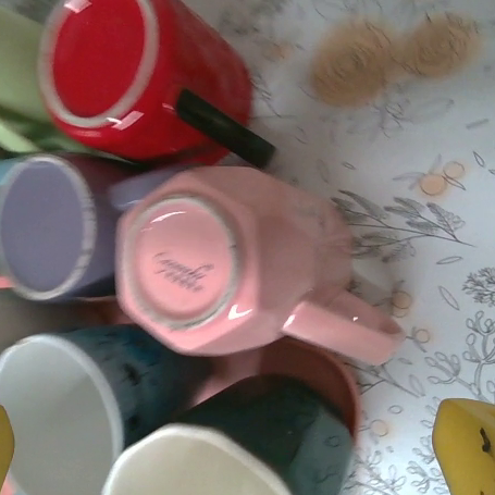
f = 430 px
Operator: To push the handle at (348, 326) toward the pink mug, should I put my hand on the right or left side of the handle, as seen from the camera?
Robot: right
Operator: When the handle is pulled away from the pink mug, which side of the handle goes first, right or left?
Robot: right
